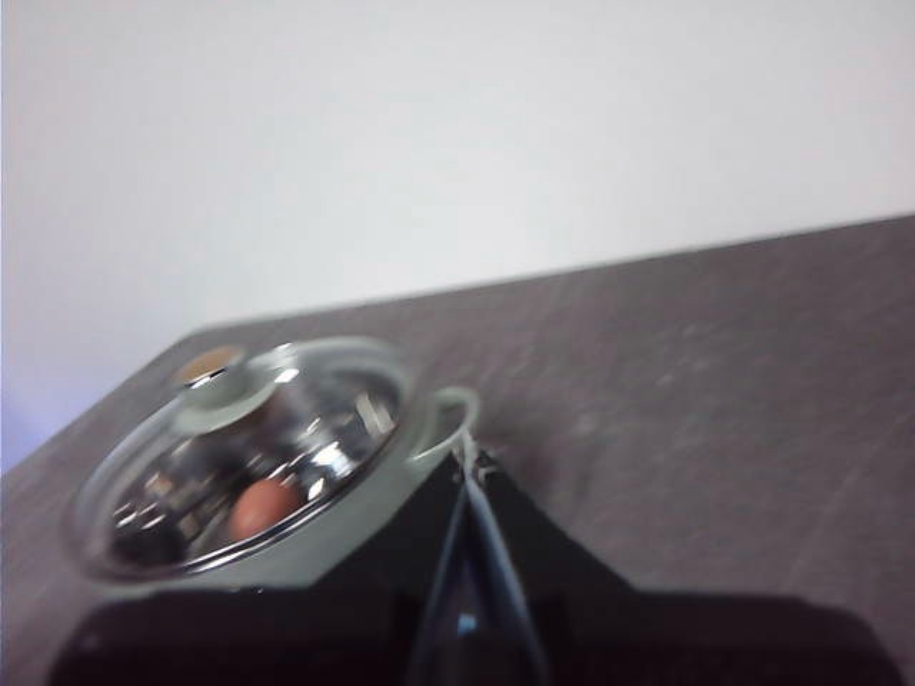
The off-center distance of the brown egg from the gripper centerline is 14.2 centimetres to the left.
The distance from the fingertips to the steamer is 23.6 centimetres.
The brown egg appears at a camera distance of 44.2 centimetres.
To face the brown egg head-on, the arm should shift in its camera frame down.
